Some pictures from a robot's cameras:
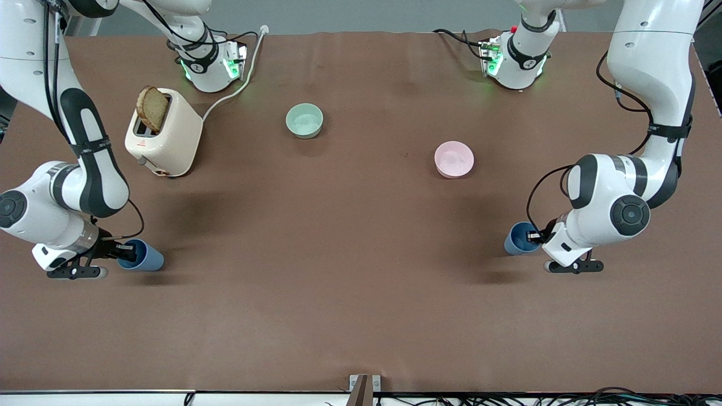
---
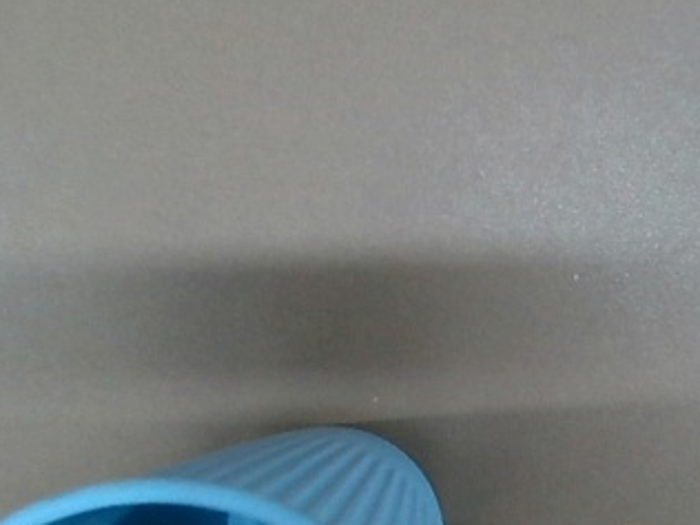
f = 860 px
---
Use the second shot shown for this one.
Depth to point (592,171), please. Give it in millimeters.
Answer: Approximately 198 millimeters.
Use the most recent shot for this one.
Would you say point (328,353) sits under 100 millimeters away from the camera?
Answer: No.
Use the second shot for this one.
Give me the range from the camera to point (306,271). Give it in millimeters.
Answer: Approximately 212 millimeters.
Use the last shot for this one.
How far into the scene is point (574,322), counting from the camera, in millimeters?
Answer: Approximately 200 millimeters.
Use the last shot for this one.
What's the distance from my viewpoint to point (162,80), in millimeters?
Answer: Approximately 217 millimeters.
